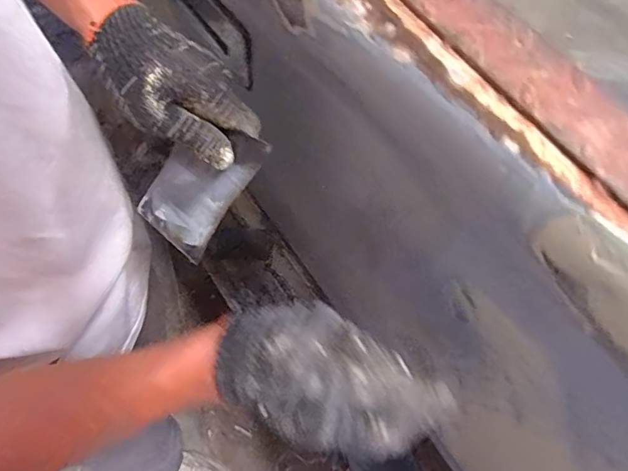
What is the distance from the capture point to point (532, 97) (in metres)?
0.248

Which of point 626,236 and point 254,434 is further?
point 254,434

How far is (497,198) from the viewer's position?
0.258 metres

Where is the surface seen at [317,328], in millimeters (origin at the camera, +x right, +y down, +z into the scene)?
(2, 62, 319)

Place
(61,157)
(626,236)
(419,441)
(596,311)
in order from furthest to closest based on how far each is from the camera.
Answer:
(419,441) > (61,157) > (596,311) > (626,236)

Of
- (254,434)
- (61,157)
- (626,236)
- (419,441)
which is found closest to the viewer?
(626,236)

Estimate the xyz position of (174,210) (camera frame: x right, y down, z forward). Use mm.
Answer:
(-119, -21, 403)

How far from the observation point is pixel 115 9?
0.325 meters

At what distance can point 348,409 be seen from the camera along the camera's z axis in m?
0.292

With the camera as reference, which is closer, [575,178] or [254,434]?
[575,178]

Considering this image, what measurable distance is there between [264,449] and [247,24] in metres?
1.084

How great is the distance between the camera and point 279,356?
303 mm

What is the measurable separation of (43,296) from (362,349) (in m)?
0.256

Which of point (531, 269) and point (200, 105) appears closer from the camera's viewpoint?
point (531, 269)

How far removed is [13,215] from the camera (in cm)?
31.9

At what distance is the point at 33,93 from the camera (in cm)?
30.4

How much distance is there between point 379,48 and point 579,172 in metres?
0.128

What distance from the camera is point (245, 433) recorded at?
1240mm

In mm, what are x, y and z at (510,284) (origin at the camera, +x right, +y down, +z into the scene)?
(118, 30, 292)

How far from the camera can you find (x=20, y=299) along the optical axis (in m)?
0.358

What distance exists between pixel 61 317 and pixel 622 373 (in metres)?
0.395

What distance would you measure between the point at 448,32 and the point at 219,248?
31.01 inches

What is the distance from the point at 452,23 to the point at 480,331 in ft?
0.692
